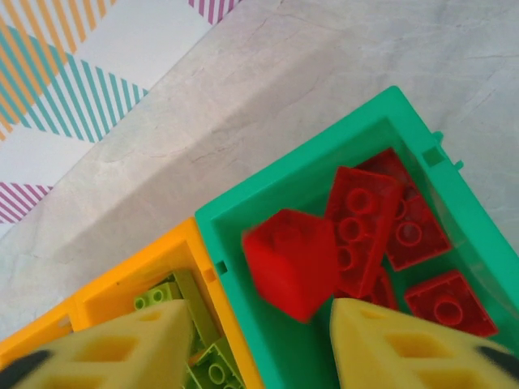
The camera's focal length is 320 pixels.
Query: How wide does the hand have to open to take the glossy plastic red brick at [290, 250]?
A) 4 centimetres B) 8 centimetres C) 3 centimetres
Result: A
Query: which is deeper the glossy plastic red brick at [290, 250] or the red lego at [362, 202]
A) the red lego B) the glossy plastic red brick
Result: A
